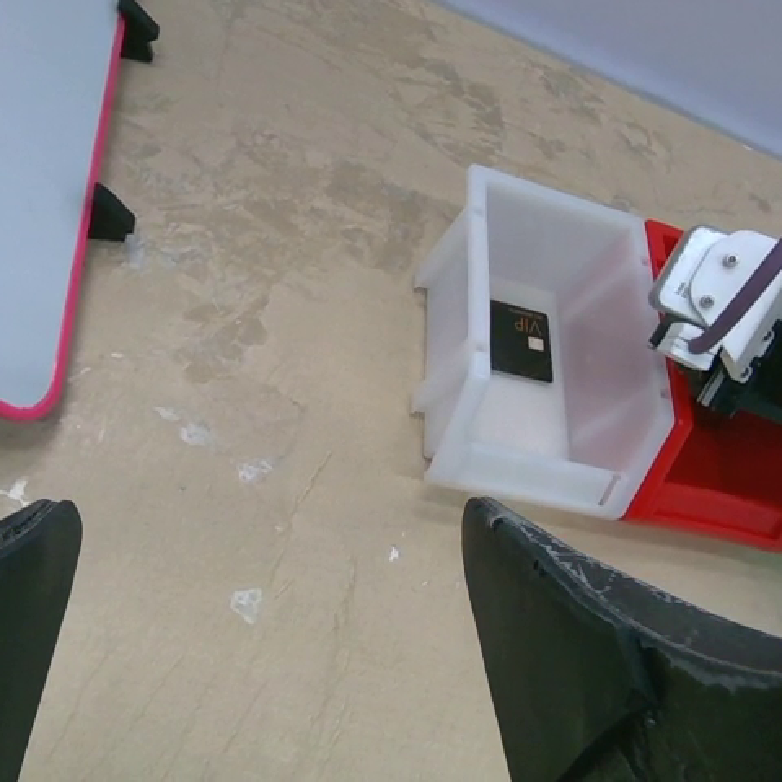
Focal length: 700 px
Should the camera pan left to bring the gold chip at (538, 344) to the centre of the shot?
no
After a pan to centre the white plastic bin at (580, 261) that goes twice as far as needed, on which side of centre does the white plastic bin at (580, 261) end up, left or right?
left
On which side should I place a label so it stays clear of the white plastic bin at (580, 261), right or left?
left
